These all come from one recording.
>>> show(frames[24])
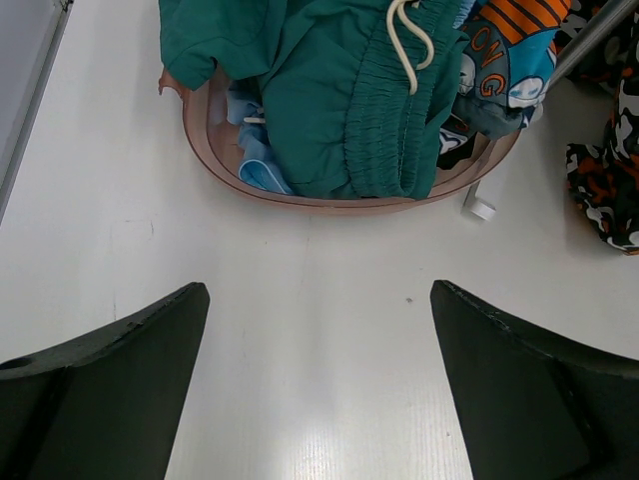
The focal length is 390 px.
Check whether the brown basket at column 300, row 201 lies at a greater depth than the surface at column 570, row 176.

no

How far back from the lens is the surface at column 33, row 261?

about 38cm

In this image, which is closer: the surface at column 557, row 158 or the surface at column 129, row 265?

the surface at column 129, row 265

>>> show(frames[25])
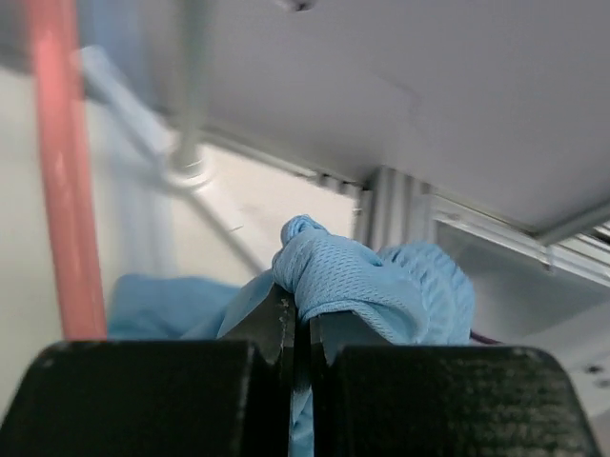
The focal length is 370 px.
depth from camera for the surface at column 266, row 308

about 10cm

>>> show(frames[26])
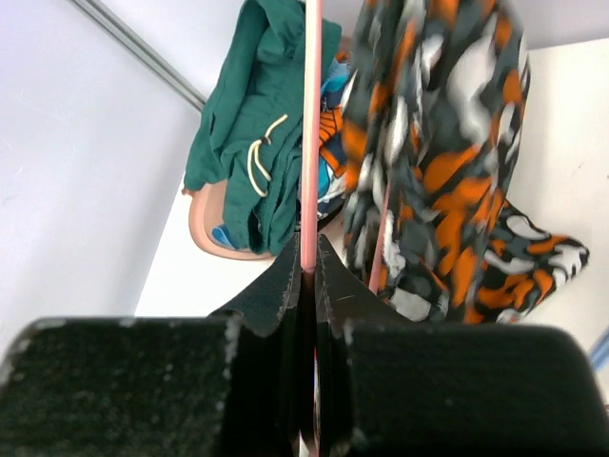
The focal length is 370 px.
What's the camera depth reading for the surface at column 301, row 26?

about 43cm

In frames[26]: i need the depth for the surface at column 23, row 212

about 63cm

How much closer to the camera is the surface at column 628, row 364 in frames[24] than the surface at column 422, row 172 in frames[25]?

47cm

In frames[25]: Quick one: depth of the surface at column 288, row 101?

about 46cm

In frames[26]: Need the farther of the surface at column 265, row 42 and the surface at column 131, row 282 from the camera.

the surface at column 131, row 282

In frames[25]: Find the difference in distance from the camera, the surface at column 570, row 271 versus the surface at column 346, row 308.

about 49cm

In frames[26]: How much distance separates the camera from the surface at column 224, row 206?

about 65cm

